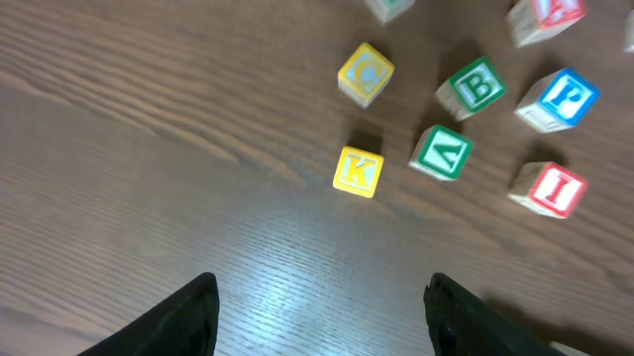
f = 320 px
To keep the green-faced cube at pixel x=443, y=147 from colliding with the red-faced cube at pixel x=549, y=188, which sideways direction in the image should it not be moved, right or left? Right.
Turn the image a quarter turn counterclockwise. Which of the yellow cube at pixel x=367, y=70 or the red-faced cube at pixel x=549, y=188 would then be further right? The red-faced cube.
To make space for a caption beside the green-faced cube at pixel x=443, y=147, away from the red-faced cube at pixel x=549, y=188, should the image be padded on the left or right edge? Left.
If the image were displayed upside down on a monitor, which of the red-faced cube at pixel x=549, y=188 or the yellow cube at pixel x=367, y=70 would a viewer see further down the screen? The yellow cube.
